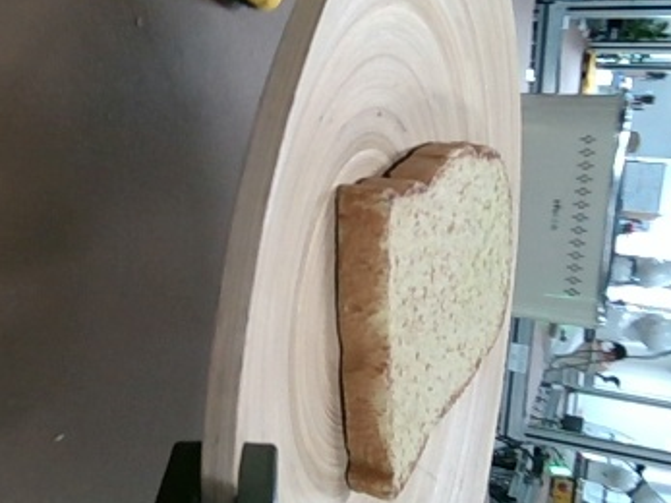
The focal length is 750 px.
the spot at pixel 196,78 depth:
0.328 m
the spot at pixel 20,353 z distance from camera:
0.244 m
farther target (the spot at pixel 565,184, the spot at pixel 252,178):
the spot at pixel 565,184
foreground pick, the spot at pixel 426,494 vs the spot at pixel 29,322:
the spot at pixel 29,322
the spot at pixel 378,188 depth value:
0.235 m
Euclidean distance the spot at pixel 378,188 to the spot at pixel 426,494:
0.154 m
